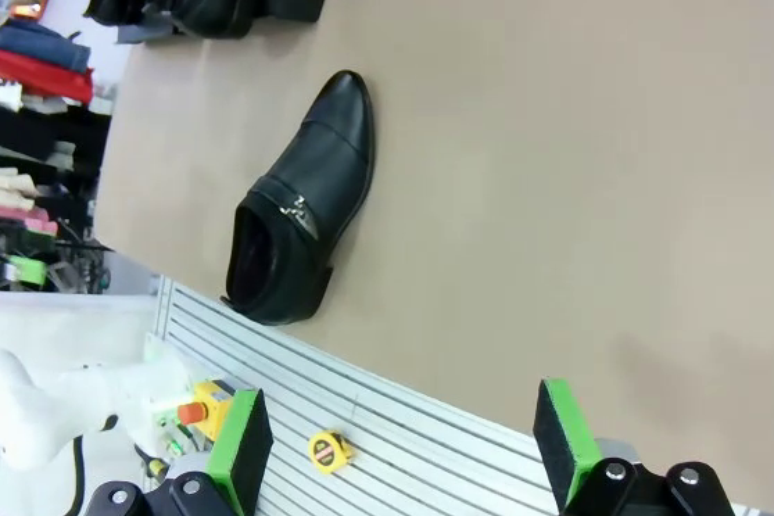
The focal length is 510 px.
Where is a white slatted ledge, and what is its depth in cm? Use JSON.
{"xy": [439, 470], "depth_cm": 60.0}
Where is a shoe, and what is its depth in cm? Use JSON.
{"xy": [293, 217], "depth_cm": 46.5}
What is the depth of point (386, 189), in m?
0.500
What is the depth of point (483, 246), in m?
0.442
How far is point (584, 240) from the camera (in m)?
0.392
